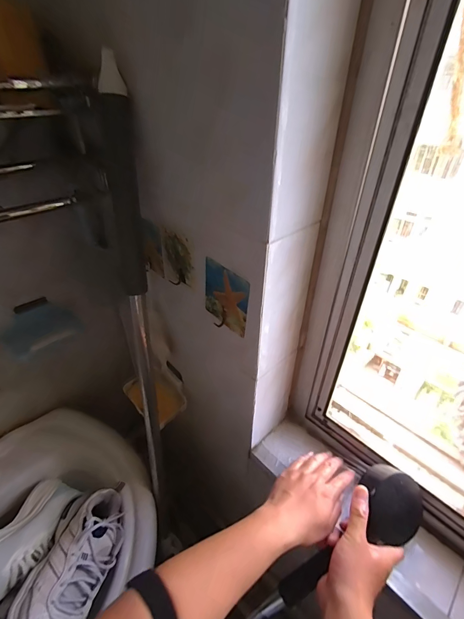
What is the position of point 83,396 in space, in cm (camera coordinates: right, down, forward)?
(-35.9, 20.9, 74.5)

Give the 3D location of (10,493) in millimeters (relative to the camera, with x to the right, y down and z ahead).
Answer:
(-454, 378, 634)

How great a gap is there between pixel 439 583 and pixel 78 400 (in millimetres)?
732

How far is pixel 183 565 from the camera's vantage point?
303 mm

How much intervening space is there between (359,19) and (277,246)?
0.194 m

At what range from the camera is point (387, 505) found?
391 mm

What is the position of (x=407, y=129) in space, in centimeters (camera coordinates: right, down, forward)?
(15.4, -15.8, 27.1)

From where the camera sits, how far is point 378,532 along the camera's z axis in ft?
1.276

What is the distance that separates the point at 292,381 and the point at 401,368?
1.204 feet

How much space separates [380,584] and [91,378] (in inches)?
25.73

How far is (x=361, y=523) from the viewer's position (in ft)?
1.220

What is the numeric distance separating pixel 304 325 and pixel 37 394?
60.2 cm

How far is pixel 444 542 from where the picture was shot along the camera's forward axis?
0.422m

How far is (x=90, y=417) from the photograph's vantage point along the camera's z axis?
76.9cm

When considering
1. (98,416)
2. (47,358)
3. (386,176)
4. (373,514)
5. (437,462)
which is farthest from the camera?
(98,416)

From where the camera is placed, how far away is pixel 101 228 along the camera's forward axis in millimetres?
582

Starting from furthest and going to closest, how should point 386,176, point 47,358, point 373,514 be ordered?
point 47,358 → point 373,514 → point 386,176

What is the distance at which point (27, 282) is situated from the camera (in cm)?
58.1

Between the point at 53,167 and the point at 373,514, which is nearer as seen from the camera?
the point at 373,514

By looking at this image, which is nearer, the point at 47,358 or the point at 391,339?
the point at 47,358

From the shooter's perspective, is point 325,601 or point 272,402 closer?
point 325,601

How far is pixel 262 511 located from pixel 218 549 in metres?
0.072

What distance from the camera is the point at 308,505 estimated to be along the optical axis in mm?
392
